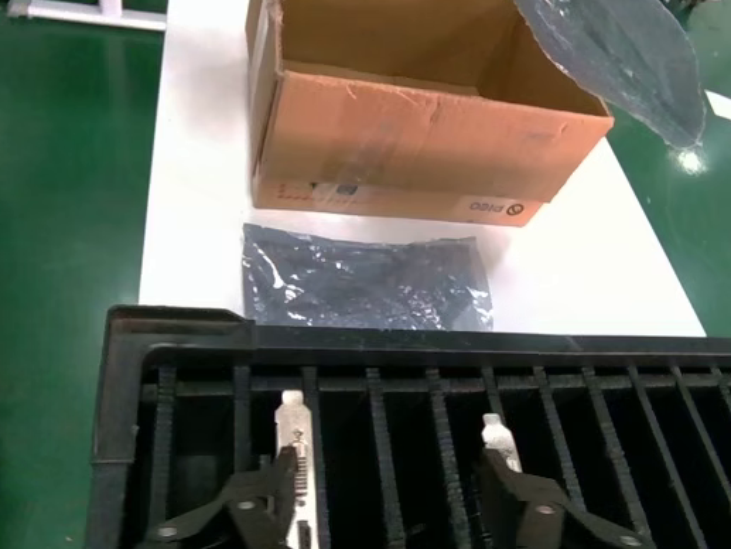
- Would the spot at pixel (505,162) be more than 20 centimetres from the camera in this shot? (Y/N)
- Y
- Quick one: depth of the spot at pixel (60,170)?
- Approximately 132.5 centimetres.
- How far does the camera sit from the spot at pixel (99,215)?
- I'd estimate 129.2 centimetres.
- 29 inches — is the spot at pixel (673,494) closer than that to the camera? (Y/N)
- Y
